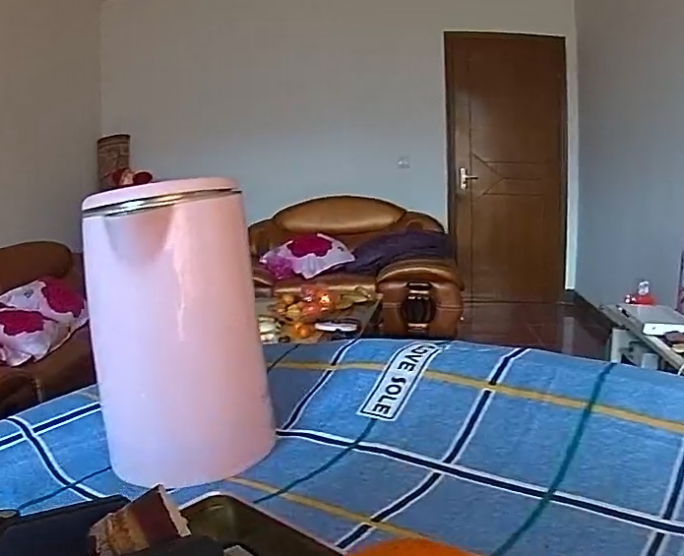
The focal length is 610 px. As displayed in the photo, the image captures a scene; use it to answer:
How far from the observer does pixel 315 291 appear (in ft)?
10.302

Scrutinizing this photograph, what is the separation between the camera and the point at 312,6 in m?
4.240

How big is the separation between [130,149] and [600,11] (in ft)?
11.335

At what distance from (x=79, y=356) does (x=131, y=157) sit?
2.491m

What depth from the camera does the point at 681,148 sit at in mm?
2461

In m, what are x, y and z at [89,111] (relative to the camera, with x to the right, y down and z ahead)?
(-1.924, -1.394, 4.299)

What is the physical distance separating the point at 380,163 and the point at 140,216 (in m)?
4.074

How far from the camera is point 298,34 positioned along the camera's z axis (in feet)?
14.021

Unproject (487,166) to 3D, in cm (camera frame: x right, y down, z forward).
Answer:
(103.7, -85.8, 436.3)

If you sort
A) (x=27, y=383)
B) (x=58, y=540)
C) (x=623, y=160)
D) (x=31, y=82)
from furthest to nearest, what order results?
(x=31, y=82), (x=623, y=160), (x=27, y=383), (x=58, y=540)

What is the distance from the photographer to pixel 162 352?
404mm

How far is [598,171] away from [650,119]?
3.130ft

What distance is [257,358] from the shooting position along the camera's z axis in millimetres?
454

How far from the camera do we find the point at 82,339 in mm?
2623

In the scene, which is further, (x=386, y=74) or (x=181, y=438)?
(x=386, y=74)

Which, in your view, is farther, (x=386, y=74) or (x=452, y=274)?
(x=386, y=74)

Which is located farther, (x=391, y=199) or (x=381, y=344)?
(x=391, y=199)

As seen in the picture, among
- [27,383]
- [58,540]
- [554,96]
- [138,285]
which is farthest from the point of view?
[554,96]

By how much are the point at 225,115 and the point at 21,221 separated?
1648 millimetres

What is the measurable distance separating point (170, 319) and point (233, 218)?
83mm

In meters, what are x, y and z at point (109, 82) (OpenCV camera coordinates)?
(-1.825, -1.664, 4.433)

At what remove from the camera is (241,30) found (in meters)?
4.300

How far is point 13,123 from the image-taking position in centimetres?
346.6
